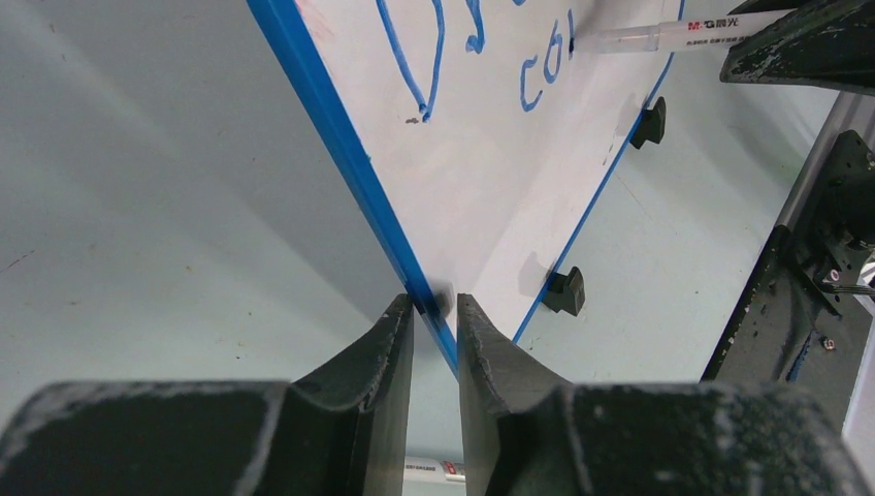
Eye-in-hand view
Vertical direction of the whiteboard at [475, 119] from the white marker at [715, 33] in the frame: down
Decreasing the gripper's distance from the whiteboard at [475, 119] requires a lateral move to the right.
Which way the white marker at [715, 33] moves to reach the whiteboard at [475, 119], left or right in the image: left.
